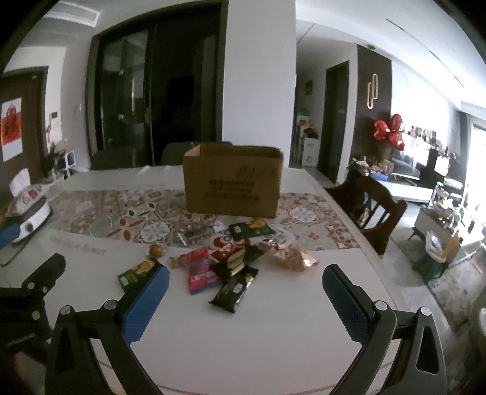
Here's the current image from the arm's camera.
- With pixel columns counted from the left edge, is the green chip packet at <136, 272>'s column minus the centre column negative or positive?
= negative
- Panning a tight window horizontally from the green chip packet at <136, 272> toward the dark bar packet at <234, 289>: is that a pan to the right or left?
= right
